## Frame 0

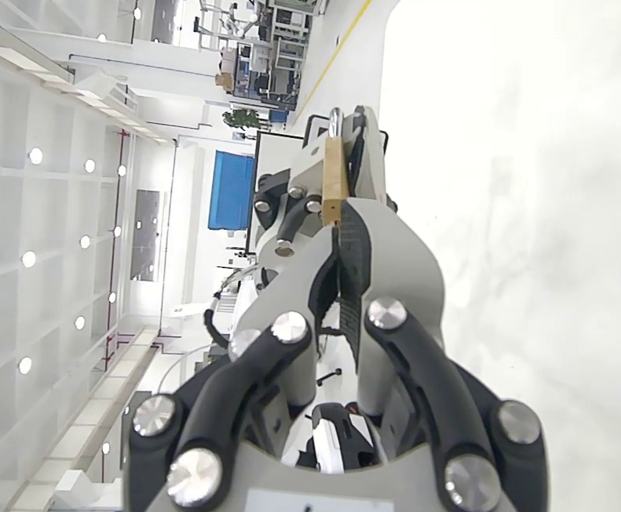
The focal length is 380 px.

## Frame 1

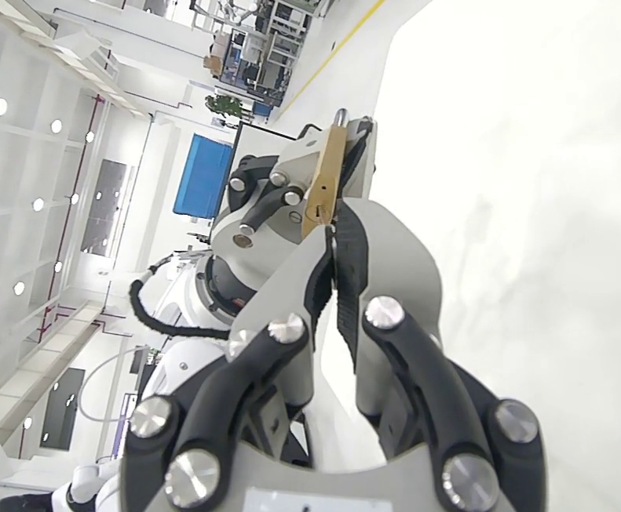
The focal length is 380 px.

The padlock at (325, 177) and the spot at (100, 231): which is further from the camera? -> The spot at (100, 231).
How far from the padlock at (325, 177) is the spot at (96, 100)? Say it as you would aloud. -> Seven hundred fourteen centimetres.
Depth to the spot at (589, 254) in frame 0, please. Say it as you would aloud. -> Twenty-three centimetres.
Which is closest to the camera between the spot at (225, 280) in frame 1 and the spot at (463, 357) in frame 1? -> The spot at (225, 280) in frame 1.
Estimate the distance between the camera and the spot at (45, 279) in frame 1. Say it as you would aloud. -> Five hundred seventy-five centimetres.
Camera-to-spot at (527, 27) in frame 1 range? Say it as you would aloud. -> Thirty centimetres.
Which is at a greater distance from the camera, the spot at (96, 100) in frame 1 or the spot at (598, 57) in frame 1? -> The spot at (96, 100) in frame 1.
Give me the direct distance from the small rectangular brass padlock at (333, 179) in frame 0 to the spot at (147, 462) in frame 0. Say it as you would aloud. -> Twelve centimetres.
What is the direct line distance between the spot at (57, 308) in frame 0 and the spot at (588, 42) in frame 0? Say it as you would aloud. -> Five hundred ninety-five centimetres.
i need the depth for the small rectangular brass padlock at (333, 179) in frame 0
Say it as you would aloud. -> Sixteen centimetres.
